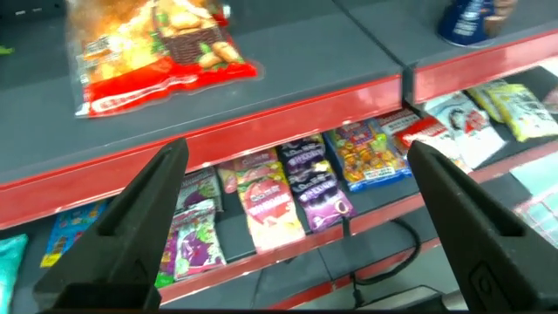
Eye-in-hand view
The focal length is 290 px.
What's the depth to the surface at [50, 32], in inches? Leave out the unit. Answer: 15.7
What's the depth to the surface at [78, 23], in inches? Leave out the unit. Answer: 11.2
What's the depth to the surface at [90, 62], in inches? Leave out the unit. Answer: 11.3
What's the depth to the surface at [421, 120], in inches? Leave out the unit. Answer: 30.3
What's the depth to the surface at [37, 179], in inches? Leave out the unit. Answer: 10.4
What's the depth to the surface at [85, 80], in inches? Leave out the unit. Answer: 11.5
